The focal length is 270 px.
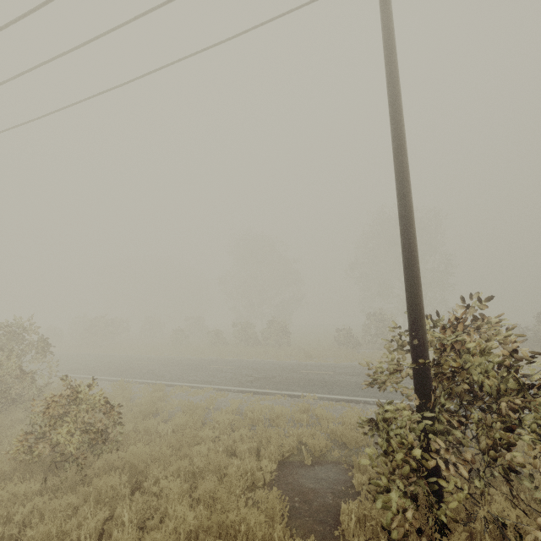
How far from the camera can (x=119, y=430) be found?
6.64 m

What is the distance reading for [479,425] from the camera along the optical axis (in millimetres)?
3914

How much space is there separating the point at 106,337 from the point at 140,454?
27.2 meters

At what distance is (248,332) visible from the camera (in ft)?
88.7

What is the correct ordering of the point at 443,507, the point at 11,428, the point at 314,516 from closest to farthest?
the point at 443,507 < the point at 314,516 < the point at 11,428

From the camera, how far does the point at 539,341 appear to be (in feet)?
68.6

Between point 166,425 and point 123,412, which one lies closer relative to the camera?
point 166,425

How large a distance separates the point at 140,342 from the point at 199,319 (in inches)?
299

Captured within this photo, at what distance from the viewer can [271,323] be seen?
2636 centimetres

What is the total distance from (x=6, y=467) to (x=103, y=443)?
1.80 m

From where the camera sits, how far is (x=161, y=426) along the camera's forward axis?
7887 mm

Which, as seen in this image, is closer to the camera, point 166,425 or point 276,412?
point 166,425

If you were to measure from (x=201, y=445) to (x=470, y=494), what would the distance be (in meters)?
5.57

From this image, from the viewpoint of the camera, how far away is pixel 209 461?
20.1 feet

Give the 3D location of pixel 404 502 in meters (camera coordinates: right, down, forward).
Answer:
(1.94, 3.36, 3.92)

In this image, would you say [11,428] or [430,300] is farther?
[430,300]

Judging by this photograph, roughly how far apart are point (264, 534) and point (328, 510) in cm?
148

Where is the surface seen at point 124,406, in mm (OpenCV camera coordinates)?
(-5361, 4988, 9945)

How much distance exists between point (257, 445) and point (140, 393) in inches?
285

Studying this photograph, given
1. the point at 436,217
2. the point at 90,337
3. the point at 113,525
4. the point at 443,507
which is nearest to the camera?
the point at 443,507

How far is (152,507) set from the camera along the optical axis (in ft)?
16.6
